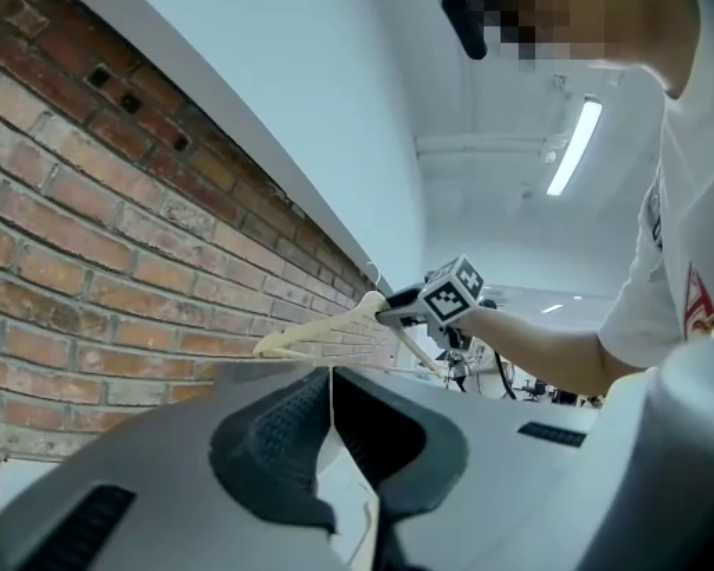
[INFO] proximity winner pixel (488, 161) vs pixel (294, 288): pixel (294, 288)
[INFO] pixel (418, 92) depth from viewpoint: 139.2cm
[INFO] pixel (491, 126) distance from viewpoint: 163.4cm
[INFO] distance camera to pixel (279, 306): 58.9cm
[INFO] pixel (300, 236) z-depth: 63.0cm
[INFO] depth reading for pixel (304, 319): 71.9cm
